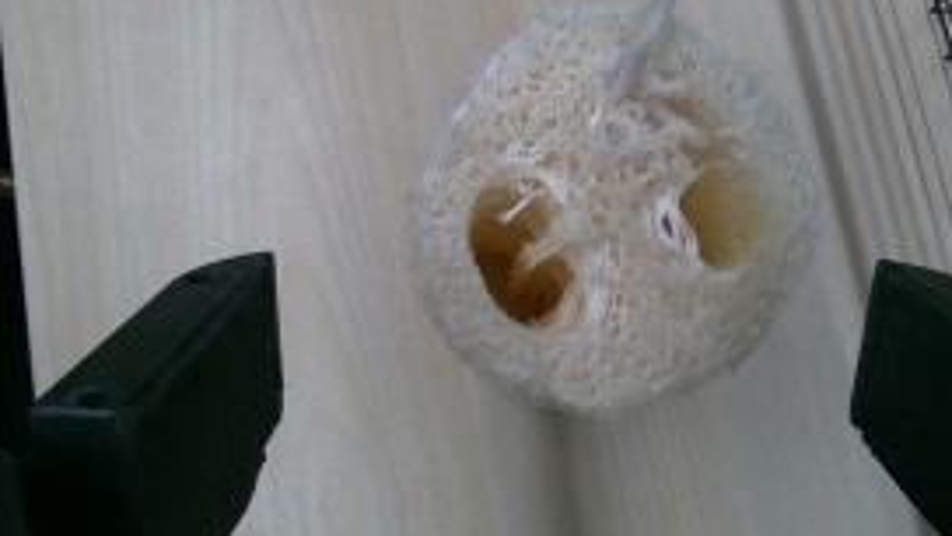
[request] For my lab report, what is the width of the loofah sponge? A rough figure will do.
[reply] 6 centimeters
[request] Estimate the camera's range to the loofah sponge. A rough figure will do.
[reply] 11 centimeters
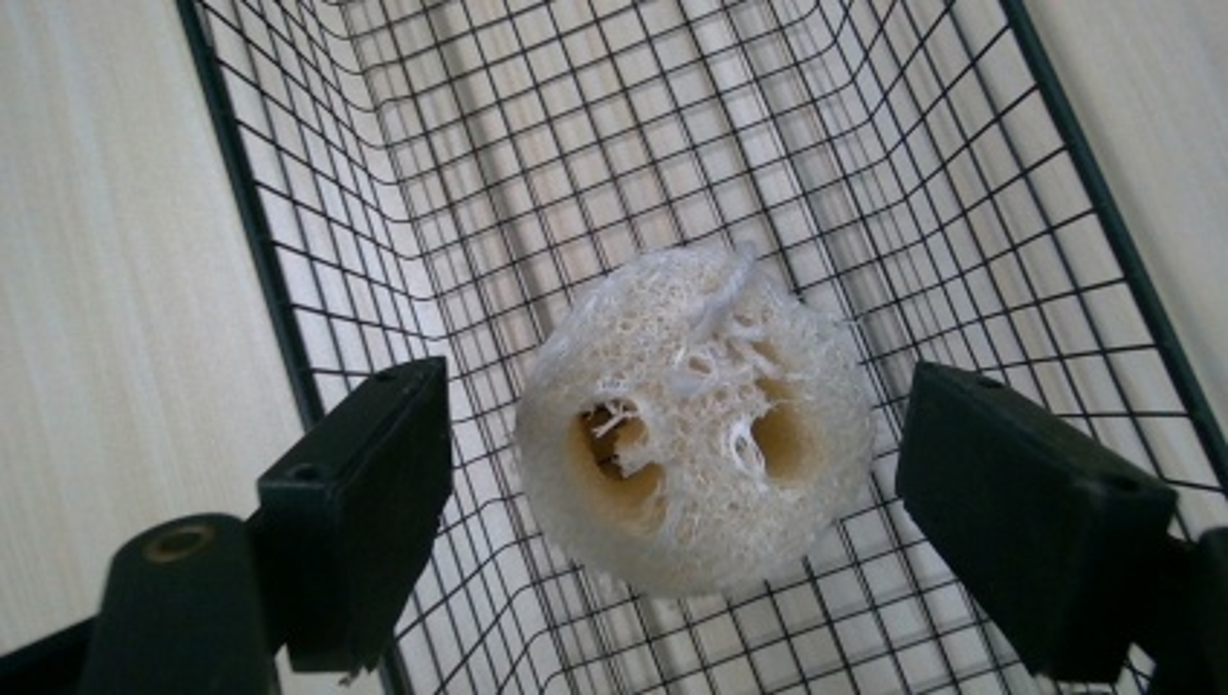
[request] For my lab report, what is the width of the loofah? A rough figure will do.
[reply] 6 centimeters
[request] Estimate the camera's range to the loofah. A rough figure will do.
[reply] 11 centimeters
